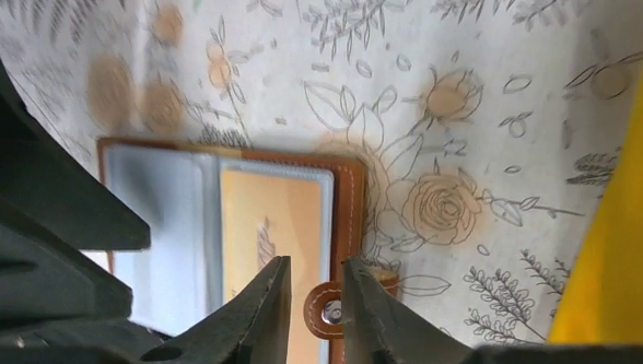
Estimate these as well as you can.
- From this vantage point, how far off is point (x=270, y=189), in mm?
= 196
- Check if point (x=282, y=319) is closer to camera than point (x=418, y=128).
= Yes
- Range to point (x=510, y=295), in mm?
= 162
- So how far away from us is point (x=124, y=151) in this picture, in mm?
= 238
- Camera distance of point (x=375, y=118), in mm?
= 179
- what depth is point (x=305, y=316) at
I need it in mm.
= 186
